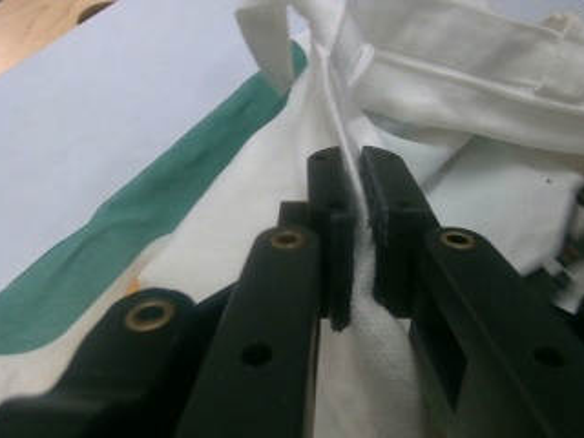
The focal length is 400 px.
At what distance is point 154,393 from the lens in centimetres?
5.3

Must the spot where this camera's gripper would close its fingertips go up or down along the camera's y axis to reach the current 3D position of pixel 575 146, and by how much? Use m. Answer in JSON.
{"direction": "up", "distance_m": 0.032}

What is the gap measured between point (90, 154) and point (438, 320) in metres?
0.236

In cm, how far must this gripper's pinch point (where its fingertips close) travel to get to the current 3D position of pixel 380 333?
3.6

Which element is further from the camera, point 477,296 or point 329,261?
point 329,261

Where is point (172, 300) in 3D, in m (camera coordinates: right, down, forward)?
(-0.020, 0.014, 0.069)

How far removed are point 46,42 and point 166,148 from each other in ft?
0.543

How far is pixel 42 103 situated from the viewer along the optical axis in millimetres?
267

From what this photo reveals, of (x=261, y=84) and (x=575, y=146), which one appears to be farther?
(x=261, y=84)

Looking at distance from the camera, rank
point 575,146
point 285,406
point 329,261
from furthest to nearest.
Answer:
point 575,146 > point 329,261 > point 285,406

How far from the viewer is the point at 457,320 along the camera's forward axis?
6.3cm

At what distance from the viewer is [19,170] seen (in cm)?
24.1

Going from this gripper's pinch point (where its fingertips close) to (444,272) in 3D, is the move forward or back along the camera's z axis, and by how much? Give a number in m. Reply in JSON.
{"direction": "back", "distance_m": 0.039}

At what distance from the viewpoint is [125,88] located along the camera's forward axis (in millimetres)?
274

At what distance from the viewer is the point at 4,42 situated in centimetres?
32.3

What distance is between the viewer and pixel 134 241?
0.714ft

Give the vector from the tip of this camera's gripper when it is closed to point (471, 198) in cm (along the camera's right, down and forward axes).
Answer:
(8.4, -0.7, 10.0)

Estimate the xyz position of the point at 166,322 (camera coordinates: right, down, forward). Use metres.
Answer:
(-0.019, 0.016, 0.064)

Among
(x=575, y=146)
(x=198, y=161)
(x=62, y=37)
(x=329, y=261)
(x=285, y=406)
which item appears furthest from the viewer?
(x=62, y=37)

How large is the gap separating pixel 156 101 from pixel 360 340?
233 millimetres

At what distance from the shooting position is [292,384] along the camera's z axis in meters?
0.050

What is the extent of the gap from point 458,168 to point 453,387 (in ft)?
0.562

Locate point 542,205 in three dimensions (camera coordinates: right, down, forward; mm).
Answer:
(131, -7, 196)

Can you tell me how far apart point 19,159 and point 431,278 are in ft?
0.848

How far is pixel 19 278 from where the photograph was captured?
209 mm

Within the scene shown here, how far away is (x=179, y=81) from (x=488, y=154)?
20.7 centimetres
